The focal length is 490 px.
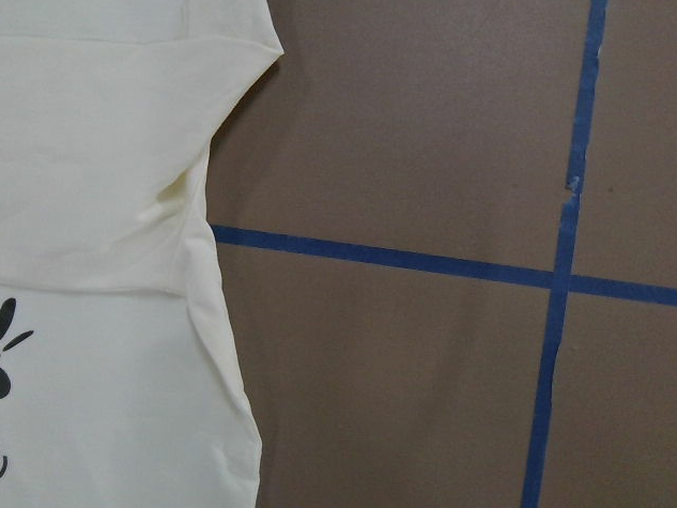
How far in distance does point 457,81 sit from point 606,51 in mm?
90

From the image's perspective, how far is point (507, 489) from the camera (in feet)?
0.933

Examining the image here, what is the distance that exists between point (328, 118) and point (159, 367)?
0.580ft

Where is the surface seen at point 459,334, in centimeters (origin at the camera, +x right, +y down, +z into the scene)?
(7.0, 4.7, 28.8)

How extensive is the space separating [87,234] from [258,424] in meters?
0.151

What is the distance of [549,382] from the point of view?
0.285 meters

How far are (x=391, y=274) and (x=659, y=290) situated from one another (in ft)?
0.507

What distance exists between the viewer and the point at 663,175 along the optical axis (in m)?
0.286

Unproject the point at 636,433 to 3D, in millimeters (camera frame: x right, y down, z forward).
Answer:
(171, 103, 283)

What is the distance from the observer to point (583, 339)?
0.285 m

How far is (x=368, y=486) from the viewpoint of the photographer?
0.943 ft

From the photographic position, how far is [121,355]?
0.953ft

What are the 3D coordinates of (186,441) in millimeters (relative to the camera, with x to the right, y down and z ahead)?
(-87, 107, 285)

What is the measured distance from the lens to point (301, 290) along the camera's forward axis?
29.2 centimetres

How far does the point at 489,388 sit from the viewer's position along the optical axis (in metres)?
0.287

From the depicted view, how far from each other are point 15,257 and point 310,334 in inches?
7.19

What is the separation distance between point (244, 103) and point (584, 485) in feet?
0.980

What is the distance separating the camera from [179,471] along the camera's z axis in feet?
0.933
